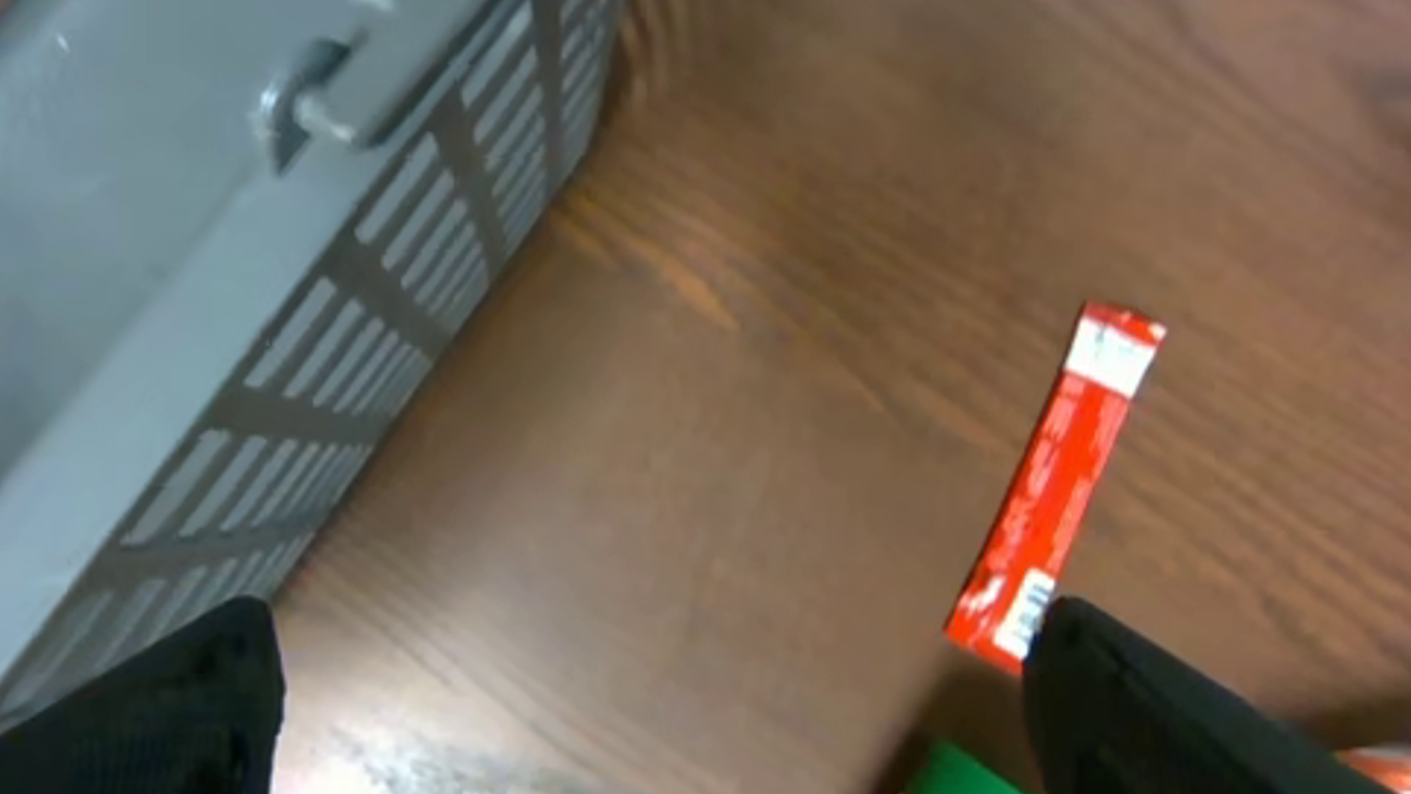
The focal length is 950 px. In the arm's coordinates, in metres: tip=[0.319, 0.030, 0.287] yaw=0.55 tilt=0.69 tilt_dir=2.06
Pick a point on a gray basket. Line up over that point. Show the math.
Gray basket: pixel (139, 162)
Spot straight below the gripper: (613, 562)
Gap right in the picture: about -0.197 m
Gap up in the picture: about 0.157 m
Picture right, in the arm's axes = (cos(yaw), sin(yaw)) = (cos(0.55), sin(0.55)) = (0.853, 0.523)
Picture up, in the arm's axes = (-sin(yaw), cos(yaw)) = (-0.523, 0.853)
Move = gap right * picture right + gap up * picture up = -0.197 * (0.853, 0.523) + 0.157 * (-0.523, 0.853) = (-0.250, 0.031) m
New position = tip + move = (0.319, 0.030) + (-0.250, 0.031) = (0.069, 0.061) m
Distance to move = sqrt((-0.250)^2 + 0.031^2) = 0.252 m
Already lined up (within 0.02 m)? 0.252 >= 0.02, so no
